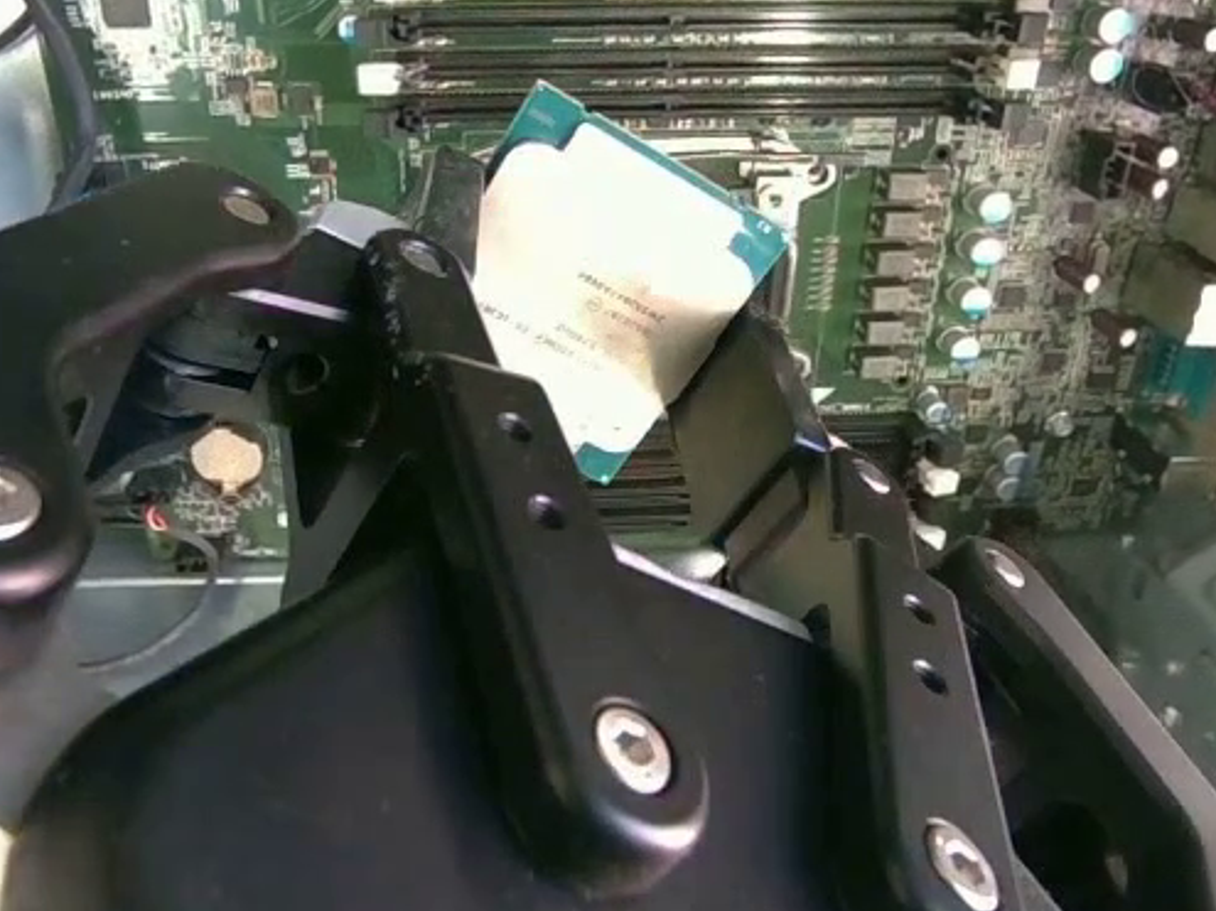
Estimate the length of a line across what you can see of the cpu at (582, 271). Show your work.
Actual size ~ 4.3 cm
Edge pixels: (482, 192), (700, 364)
Apparent size = sqrt((700 - 482)**2 + (364 - 192)**2) = 278 px
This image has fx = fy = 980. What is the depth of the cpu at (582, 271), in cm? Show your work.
Depth = focal length * actual size / apparent size = 980 * 4.3 / 278 = 15.2 cm
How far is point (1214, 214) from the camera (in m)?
0.24
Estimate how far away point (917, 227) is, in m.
0.25
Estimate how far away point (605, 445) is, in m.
0.16
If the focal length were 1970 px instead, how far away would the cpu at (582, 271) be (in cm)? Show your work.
Depth = focal length * actual size / apparent size = 1970 * 4.3 / 278 = 30.5 cm
